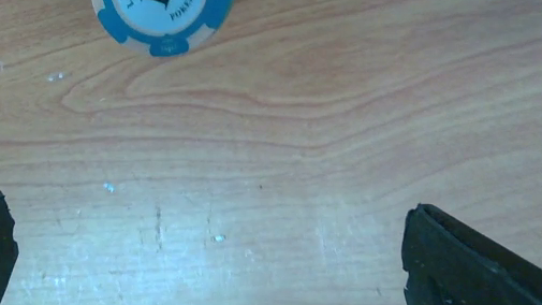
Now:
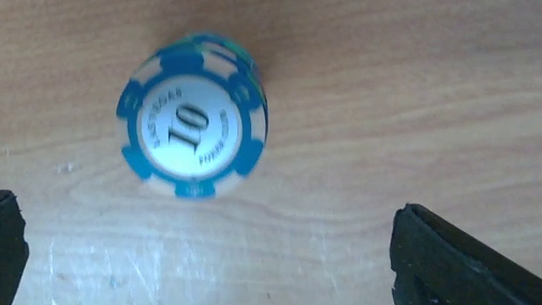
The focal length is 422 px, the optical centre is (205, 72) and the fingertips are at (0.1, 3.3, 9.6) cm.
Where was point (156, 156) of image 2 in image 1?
[130, 16]
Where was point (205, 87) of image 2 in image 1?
out of view
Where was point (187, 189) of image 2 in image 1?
[161, 47]
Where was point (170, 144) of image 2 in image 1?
[142, 4]
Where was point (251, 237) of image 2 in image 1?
[240, 128]
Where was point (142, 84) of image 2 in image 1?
out of view
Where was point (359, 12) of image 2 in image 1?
out of view
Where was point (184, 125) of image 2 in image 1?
out of view
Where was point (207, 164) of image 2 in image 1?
[178, 20]
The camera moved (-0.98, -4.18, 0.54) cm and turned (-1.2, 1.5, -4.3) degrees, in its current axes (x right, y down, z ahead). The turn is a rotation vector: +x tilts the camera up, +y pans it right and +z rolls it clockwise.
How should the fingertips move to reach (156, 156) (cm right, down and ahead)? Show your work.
Same point in image 1: (130, 16)
Lens distortion: small
Without the rotation = (130, 16) rotated by (1.2, -1.5, 4.3) degrees = (123, 1)
Shift in y = 1 - 156 = -155 px
Pixels from centre = 1 - 72 = -71 px
Depth = (focal length × move down - pixels from centre × move ahead) / shift = (422 × (-4.18) - (-71) × 0.54) / (-155) = (-1763.96 - (-38.34)) / (-155) = -1725.62 / (-155) = 11.1 cm
Right of the camera = (x - centre x) × depth / focal length = (156 - 205) × 11.1 / 422 = -1.3 cm
Down from the camera = (y - centre y) × depth / focal length = (156 - 72) × 11.1 / 422 = 2.2 cm
Offset = (right, down, depth) - fingertips = (-1.3, 2.2, 11.1) - (0.1, 3.3, 9.6) = (-1.4, -1.1, 1.5) cm
If I closed now, would that point be between the fingertips? no
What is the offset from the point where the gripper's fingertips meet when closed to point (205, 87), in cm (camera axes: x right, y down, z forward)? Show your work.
Same point in image 1: out of view, so can't triangulate
Estimated depth ≈ 10.8 cm
Right of the camera = (x - centre x) × depth / focal length = (205 - 205) × 10.8 / 422 = 0.0 cm
Down from the camera = (y - centre y) × depth / focal length = (87 - 72) × 10.8 / 422 = 0.4 cm
Offset = (right, down, depth) - fingertips = (0.0, 0.4, 10.8) - (0.1, 3.3, 9.6) = (-0.1, -2.9, 1.2) cm
If I closed now, would that point be between the fingertips? no
